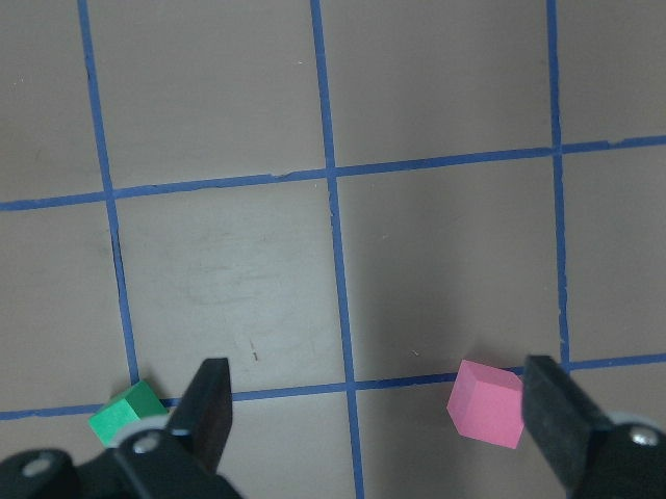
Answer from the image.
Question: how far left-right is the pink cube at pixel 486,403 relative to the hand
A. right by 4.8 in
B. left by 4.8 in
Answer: A

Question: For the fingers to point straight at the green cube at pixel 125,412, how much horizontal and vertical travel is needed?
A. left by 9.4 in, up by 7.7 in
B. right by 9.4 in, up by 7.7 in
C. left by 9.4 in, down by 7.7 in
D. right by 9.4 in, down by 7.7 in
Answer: C

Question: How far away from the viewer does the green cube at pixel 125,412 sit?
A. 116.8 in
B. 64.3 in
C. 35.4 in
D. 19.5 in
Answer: D

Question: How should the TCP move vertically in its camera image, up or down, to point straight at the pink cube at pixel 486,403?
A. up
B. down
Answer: B

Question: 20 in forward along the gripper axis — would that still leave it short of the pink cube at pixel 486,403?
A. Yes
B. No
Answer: B

